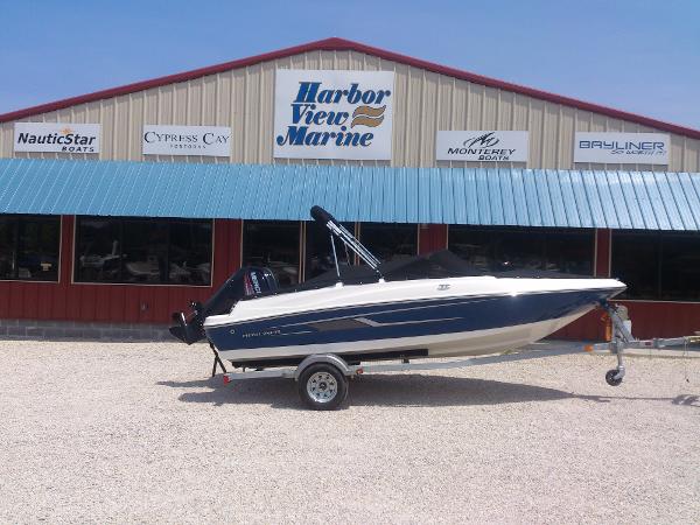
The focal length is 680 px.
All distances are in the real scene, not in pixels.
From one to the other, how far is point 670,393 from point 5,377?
8.88 metres

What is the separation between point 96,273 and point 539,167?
8.83 m

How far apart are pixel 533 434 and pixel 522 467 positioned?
1.09 metres

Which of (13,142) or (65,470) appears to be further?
(13,142)

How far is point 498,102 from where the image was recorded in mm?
13156

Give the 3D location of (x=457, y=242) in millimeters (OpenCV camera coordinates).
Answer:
(2063, -390, 13047)

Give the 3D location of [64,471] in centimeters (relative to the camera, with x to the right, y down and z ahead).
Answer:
(-226, 166, 541)

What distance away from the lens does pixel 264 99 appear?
13.5 m

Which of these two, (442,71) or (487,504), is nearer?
(487,504)

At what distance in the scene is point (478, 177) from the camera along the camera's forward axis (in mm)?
12828

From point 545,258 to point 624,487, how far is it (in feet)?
26.4

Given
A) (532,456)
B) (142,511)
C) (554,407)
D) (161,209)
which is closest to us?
(142,511)

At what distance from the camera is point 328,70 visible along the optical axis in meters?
13.4

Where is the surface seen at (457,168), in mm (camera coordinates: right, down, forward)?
(2066, -1798, 13062)

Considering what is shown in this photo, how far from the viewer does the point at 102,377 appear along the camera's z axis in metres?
9.48

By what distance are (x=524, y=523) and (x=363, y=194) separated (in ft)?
27.9

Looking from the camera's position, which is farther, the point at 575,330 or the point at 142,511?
the point at 575,330

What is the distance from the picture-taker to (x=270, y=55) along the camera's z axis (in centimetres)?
1334

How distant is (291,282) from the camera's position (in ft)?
43.3

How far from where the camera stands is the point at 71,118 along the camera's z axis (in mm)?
13633

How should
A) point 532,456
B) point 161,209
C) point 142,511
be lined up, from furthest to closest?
1. point 161,209
2. point 532,456
3. point 142,511

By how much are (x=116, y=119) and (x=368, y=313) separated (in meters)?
8.27

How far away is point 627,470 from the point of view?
5648mm
